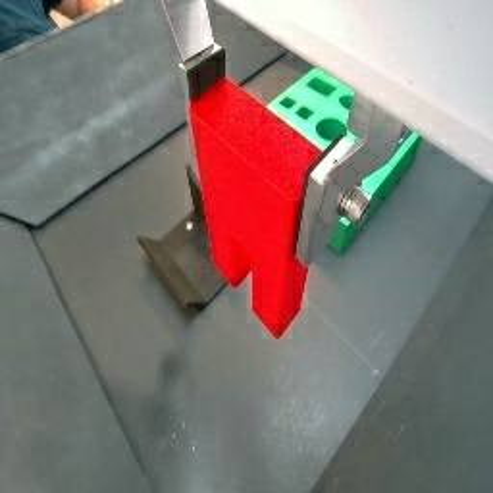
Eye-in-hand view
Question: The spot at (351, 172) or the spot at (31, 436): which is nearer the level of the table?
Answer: the spot at (31, 436)

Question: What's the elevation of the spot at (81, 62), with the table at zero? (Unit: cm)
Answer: 11.1 centimeters

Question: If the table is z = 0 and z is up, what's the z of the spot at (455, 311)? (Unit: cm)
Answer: 3.4 centimeters

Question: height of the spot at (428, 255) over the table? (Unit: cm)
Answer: 0.0 centimeters

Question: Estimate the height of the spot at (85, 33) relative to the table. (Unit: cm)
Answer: 13.3 centimeters

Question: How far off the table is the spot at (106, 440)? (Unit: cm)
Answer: 2.6 centimeters

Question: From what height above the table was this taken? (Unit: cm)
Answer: 36.0 centimeters

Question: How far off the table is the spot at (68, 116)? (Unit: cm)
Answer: 7.3 centimeters

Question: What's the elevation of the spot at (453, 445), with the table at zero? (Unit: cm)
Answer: 8.1 centimeters

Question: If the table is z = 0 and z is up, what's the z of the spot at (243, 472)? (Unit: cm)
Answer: 0.0 centimeters

